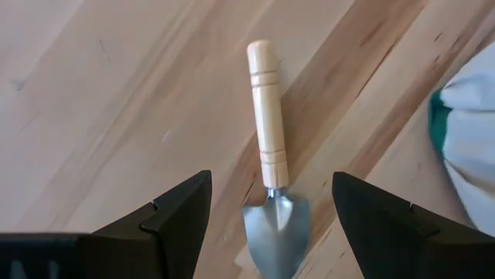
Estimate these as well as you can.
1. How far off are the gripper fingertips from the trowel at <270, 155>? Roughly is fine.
Approximately 5cm
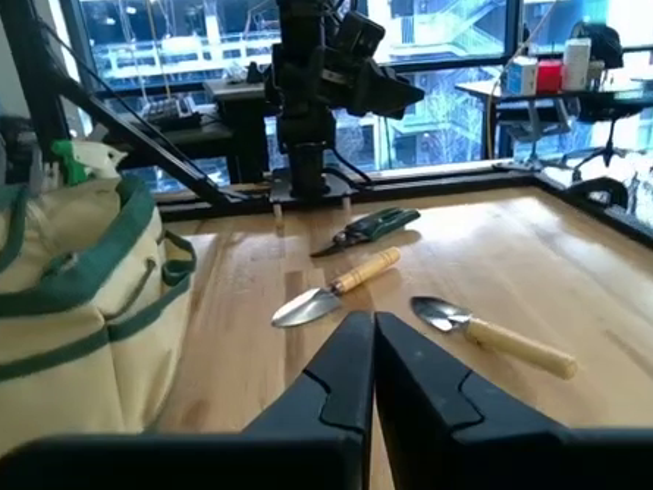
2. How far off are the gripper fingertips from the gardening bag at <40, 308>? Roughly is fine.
Approximately 20cm
